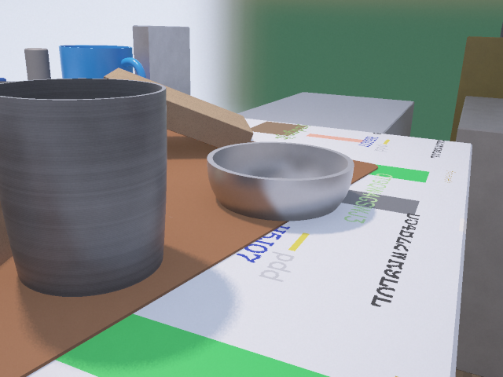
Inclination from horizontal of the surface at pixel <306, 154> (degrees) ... 87
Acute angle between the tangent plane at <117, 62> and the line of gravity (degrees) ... 1
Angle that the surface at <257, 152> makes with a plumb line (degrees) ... 4
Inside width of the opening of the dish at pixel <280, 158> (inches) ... 3.8
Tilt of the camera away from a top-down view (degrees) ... 71
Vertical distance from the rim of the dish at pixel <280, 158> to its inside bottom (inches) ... 1.1
